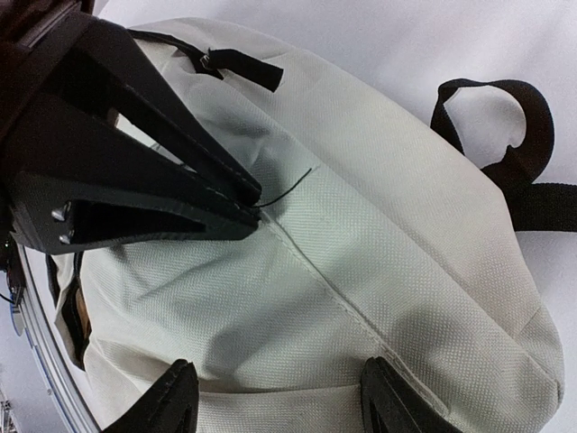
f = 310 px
Question: In this image, which is closer: the point at (491,253) or the point at (353,170)?
Answer: point at (491,253)

